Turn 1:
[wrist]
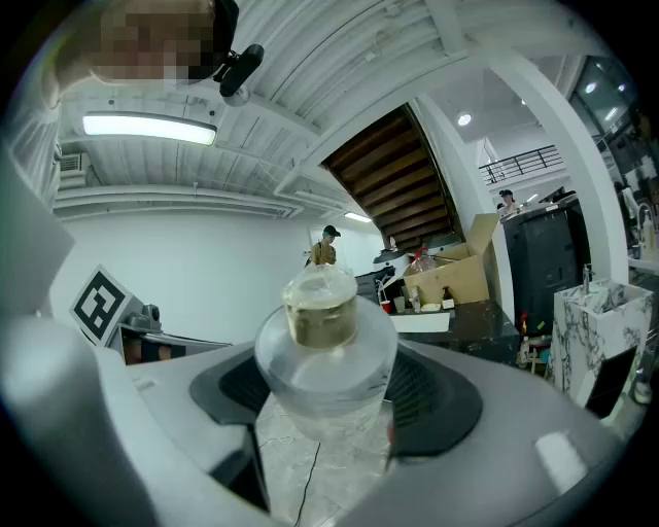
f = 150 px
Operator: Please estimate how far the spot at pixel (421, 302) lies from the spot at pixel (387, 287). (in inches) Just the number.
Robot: 21.8
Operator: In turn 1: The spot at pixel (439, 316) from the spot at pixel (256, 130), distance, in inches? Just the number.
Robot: 93.2
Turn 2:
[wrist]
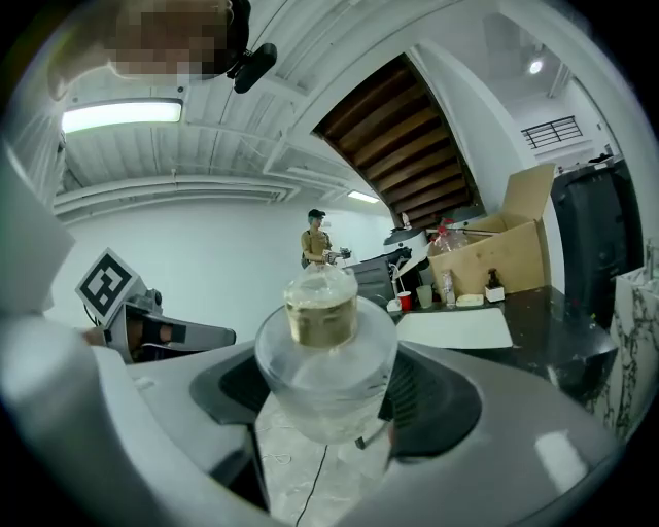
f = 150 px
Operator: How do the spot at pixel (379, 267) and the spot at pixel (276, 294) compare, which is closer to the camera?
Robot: spot at pixel (379, 267)
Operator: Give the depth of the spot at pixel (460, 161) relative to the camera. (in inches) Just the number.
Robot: 55.7
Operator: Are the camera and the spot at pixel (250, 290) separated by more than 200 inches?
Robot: no
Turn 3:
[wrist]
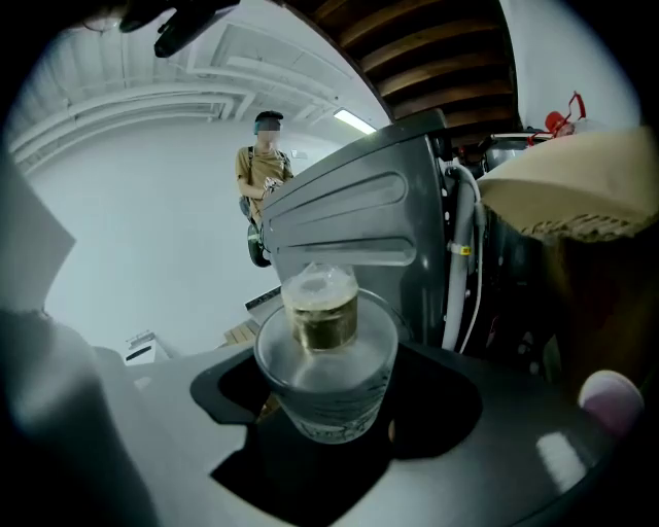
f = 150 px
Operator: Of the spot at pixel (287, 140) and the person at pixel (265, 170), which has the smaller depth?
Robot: person at pixel (265, 170)
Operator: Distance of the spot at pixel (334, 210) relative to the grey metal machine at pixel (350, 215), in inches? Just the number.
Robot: 1.5
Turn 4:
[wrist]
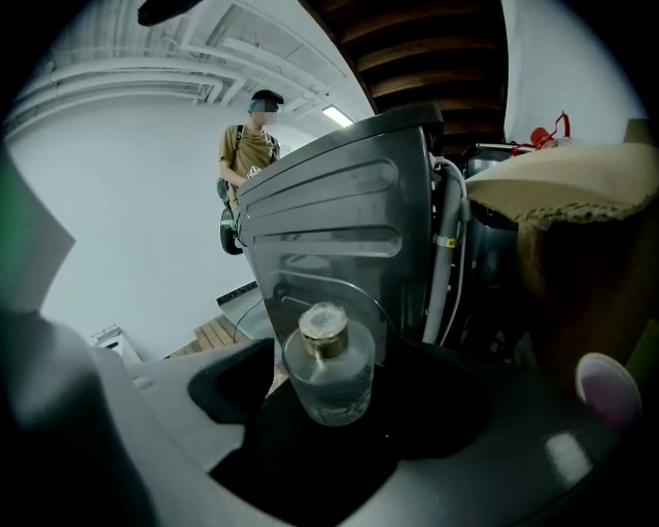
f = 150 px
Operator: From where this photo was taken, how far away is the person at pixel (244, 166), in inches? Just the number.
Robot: 32.2
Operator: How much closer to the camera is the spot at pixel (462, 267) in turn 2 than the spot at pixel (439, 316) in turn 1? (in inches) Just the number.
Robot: 6.9
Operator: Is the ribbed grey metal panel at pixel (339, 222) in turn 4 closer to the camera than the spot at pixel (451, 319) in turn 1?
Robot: yes
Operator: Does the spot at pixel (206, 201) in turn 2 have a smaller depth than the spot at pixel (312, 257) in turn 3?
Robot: no
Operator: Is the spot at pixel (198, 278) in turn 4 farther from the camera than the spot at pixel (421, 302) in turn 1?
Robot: yes
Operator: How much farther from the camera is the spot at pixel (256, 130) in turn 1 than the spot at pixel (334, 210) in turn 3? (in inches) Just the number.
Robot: 40.9
